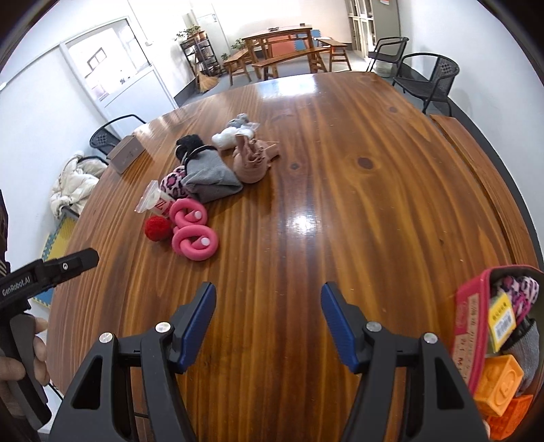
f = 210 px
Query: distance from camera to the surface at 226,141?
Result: About 35.9 centimetres
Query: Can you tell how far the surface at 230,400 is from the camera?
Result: About 16.6 centimetres
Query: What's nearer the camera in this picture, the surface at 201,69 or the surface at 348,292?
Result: The surface at 348,292
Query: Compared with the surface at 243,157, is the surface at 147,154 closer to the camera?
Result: No
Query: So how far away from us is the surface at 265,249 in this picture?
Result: About 25.1 centimetres
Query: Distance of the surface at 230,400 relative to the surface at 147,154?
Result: About 59.2 centimetres
